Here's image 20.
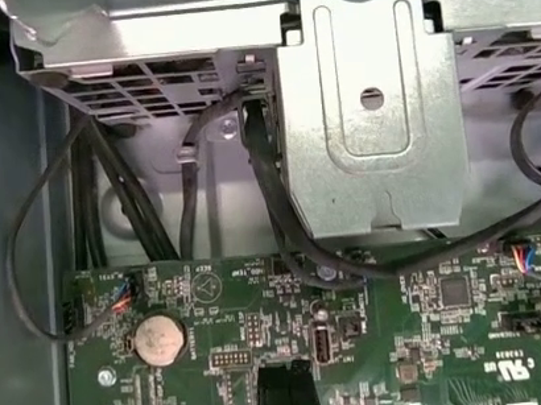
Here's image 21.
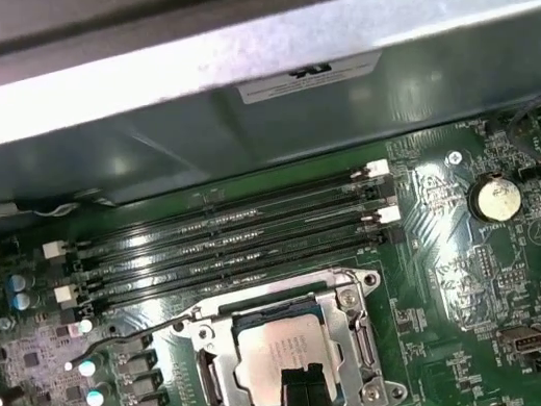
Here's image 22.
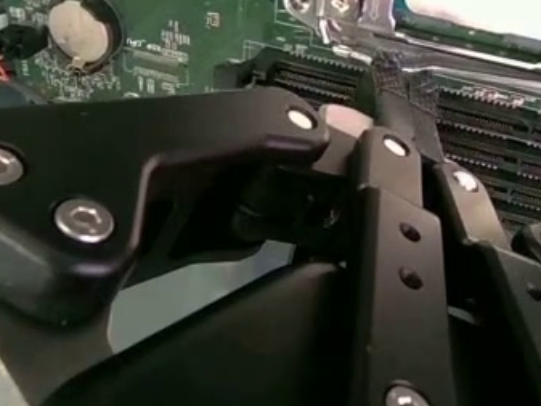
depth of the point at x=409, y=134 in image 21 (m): 0.196
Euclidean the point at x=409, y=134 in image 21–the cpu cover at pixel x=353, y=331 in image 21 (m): 0.096
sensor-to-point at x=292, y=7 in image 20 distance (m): 0.143
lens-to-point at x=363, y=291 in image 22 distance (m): 0.076
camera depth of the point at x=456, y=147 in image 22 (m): 0.173
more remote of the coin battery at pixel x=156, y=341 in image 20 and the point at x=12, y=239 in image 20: coin battery at pixel x=156, y=341 in image 20
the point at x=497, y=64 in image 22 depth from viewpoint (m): 0.153
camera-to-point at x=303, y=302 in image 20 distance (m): 0.220
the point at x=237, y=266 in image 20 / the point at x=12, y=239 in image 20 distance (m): 0.087
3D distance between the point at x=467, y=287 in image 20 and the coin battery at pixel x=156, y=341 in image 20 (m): 0.130
